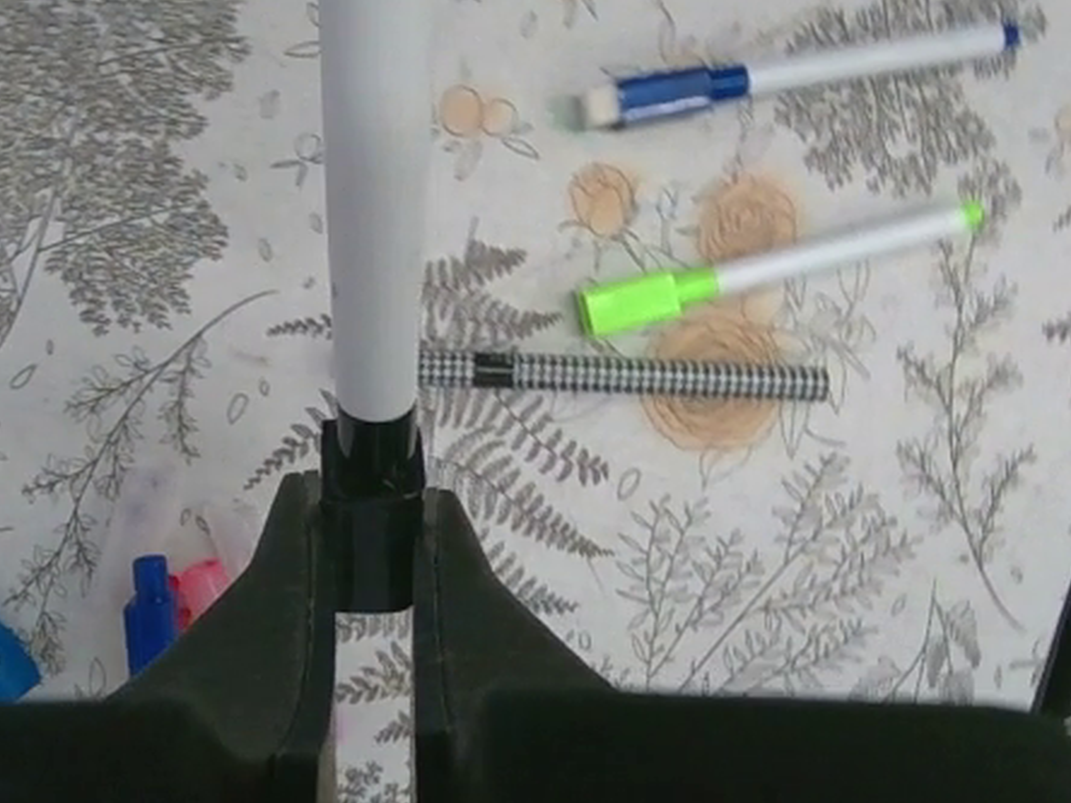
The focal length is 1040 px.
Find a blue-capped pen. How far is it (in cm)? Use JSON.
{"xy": [640, 100], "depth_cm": 26.1}
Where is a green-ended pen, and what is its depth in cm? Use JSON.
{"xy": [625, 305], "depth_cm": 26.8}
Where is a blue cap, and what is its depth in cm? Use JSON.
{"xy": [1, 673], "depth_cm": 28.0}
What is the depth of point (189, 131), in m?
0.276
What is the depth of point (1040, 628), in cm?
28.9
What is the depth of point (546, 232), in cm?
27.8
